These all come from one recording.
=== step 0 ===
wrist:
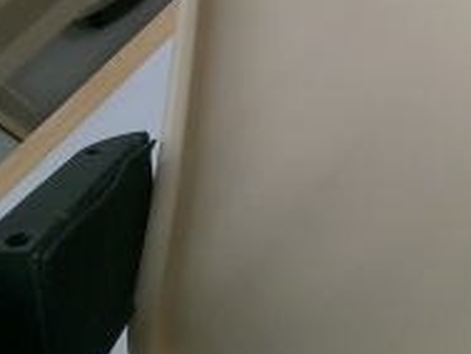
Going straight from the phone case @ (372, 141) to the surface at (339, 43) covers 24 millimeters.
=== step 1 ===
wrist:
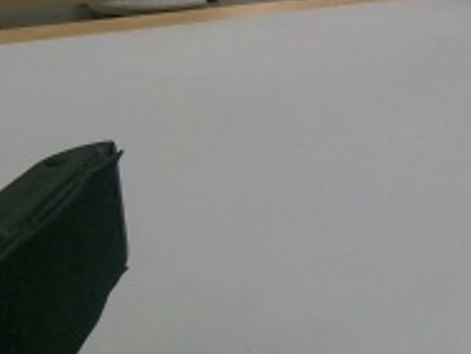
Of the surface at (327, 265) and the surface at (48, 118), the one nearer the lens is the surface at (327, 265).
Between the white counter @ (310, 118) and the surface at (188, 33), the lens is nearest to the white counter @ (310, 118).
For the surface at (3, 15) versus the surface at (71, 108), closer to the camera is the surface at (71, 108).
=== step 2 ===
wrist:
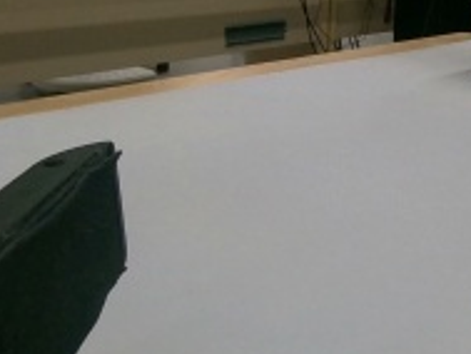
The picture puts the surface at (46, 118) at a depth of 446 millimeters.
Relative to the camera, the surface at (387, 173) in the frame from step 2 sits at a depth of 345 millimeters.
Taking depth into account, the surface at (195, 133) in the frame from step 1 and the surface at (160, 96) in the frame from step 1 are 54 millimeters apart.
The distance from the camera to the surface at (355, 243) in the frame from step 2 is 280 millimeters.
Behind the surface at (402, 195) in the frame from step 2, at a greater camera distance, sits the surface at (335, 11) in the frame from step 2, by 1453 millimeters.
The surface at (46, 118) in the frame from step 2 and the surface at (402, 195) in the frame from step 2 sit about 284 millimeters from each other.
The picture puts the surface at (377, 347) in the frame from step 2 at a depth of 217 millimeters.
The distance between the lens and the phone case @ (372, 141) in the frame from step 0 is 97 millimeters.
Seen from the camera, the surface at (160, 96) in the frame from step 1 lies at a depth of 368 millimeters.
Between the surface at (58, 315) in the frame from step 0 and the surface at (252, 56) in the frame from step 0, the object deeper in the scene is the surface at (252, 56) in the frame from step 0.
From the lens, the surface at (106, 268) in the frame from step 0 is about 79 millimeters away.
